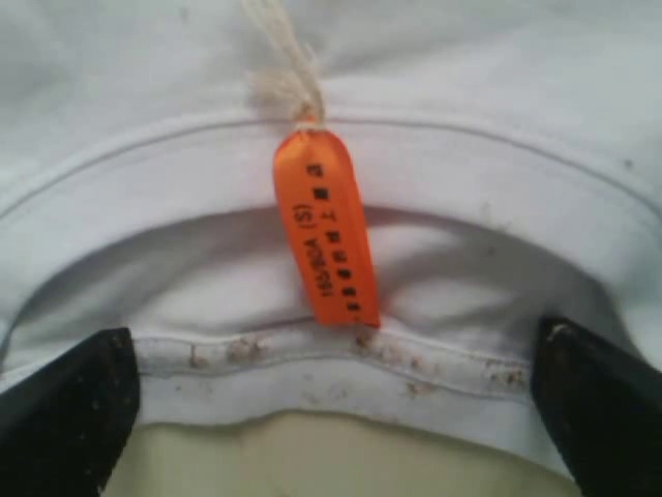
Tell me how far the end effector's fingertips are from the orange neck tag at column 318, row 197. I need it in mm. approx. 43 mm
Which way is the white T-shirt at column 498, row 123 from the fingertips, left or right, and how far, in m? right: 0.032 m
